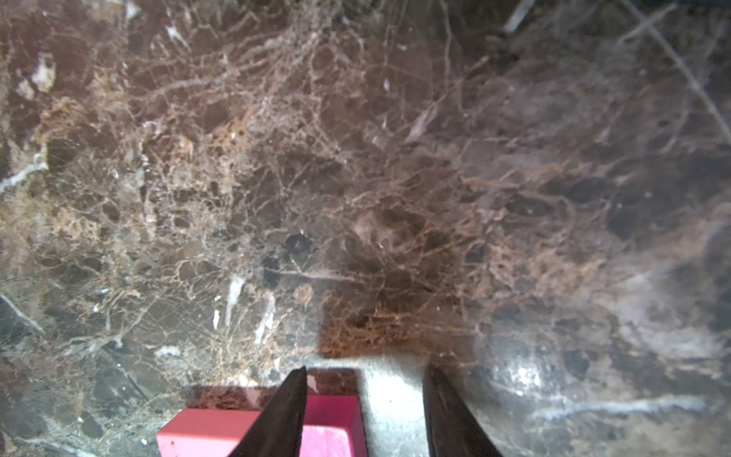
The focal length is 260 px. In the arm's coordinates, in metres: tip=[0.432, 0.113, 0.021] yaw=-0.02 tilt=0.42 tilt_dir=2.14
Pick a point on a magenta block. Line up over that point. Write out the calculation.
Magenta block: pixel (335, 419)
Going straight down, the gripper lands at: (367, 369)
Offset right in the picture ≈ -0.010 m
Offset up in the picture ≈ -0.014 m
Picture right, in the arm's axes = (cos(yaw), sin(yaw)) = (cos(-0.02), sin(-0.02)) = (1.000, -0.020)
Picture up, in the arm's axes = (-sin(yaw), cos(yaw)) = (0.020, 1.000)
Move = offset right · picture right + offset up · picture up = -0.010 · (1.000, -0.020) + (-0.014) · (0.020, 1.000) = (-0.010, -0.014) m
New position = tip + move = (0.432, 0.113) + (-0.010, -0.014) = (0.422, 0.099) m
Distance to move = √((-0.010)² + (-0.014)²) = 0.017 m
Lined up to begin with (within 0.02 m)? 0.017 < 0.02, so yes
